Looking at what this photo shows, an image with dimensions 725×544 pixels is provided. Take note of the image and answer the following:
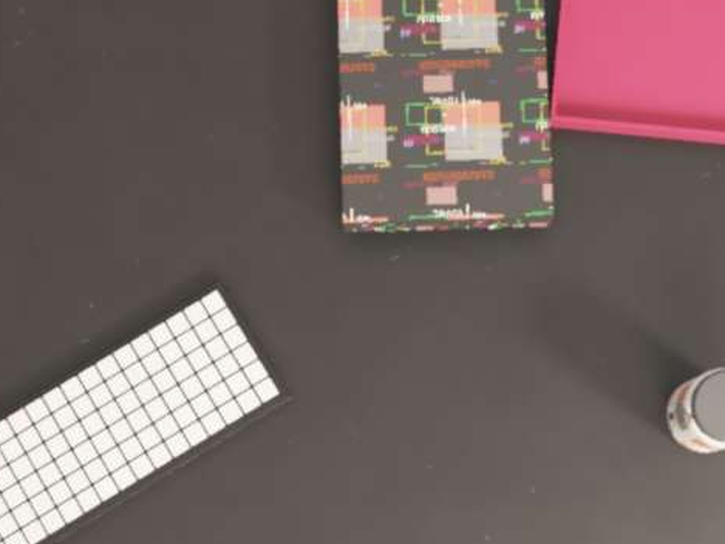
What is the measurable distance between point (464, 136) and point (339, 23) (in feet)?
0.52

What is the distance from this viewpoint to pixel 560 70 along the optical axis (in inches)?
59.63

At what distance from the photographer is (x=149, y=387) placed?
1466 mm

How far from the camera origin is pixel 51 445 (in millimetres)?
1460

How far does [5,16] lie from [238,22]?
0.753 feet

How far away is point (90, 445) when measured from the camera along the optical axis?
1459 mm

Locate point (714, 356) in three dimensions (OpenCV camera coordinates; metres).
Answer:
(0.323, 0.077, 1.472)

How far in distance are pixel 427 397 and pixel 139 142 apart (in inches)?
14.43

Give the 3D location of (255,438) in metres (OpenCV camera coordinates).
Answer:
(-0.099, 0.154, 1.473)

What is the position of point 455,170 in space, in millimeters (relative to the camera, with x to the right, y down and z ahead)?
(85, -92, 1451)

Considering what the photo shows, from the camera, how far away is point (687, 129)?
147.9 cm

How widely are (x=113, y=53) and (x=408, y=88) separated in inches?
11.64

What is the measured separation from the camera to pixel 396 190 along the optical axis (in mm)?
1450

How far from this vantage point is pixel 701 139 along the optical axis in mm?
1498

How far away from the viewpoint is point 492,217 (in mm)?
1444

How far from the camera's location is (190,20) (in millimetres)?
1537
